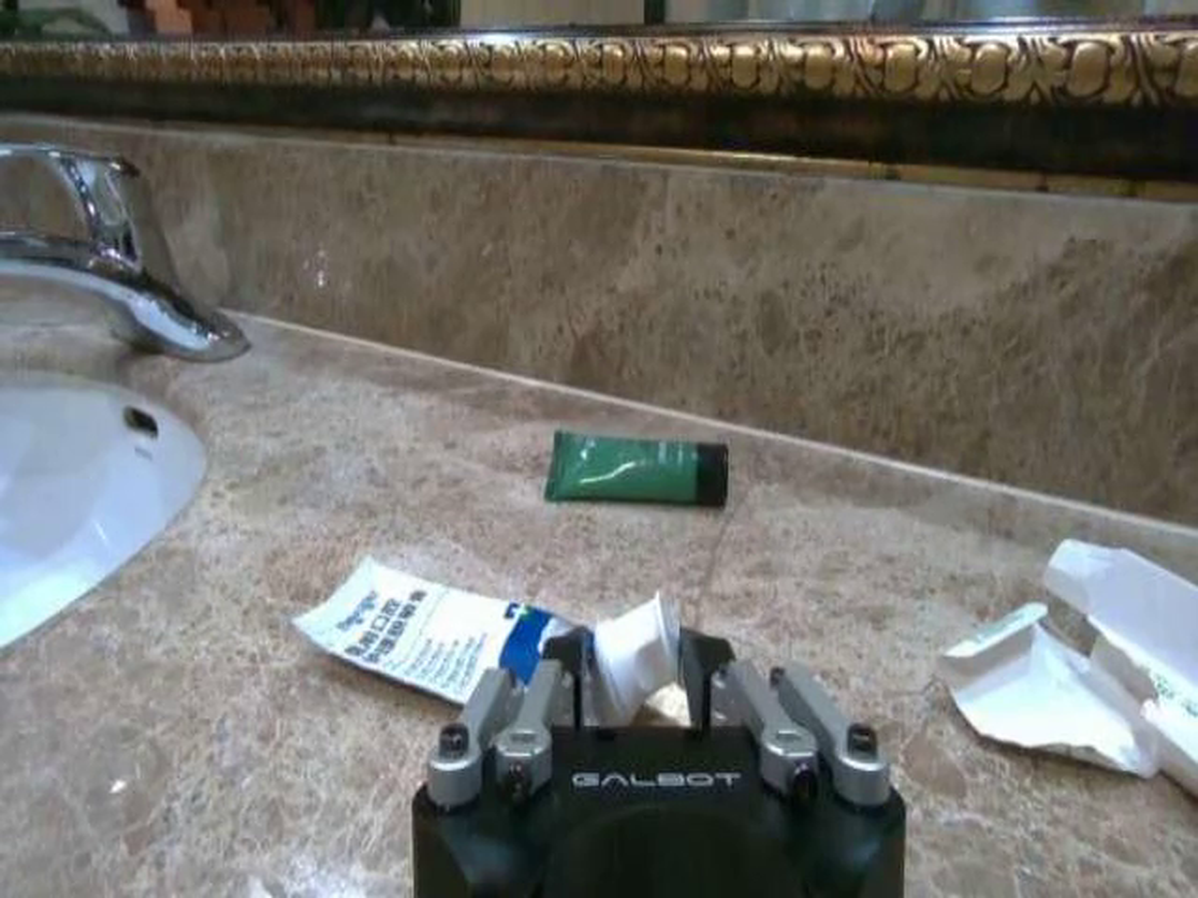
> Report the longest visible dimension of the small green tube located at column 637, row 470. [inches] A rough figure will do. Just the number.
4
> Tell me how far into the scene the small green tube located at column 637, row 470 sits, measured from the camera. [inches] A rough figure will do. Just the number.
13
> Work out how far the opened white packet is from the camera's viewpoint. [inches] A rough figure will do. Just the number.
9
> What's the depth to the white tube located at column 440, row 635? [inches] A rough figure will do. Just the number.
10
